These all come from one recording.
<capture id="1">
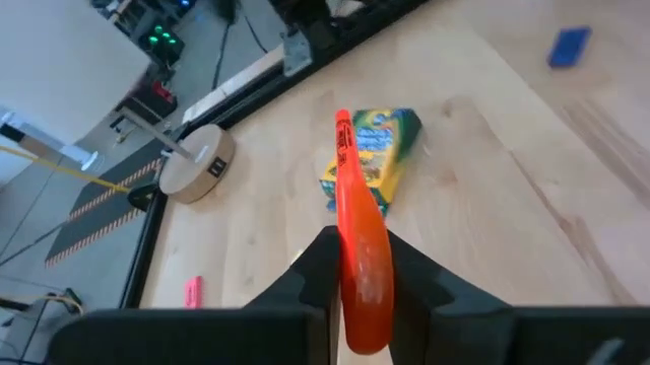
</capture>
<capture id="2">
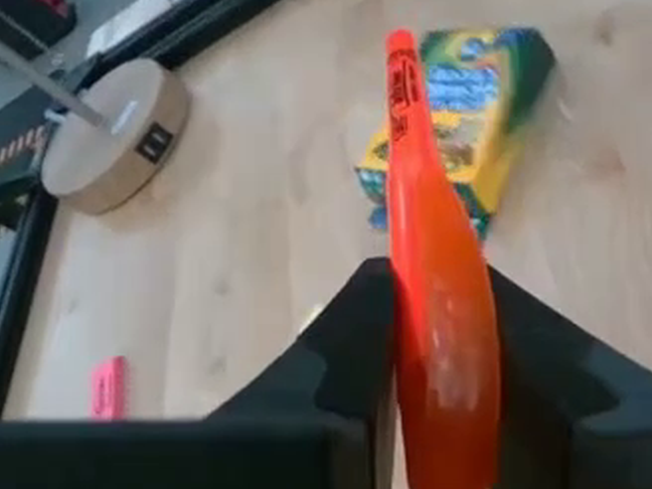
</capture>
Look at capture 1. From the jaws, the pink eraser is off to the left as seen in the photo.
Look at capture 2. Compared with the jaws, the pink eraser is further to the left in the image.
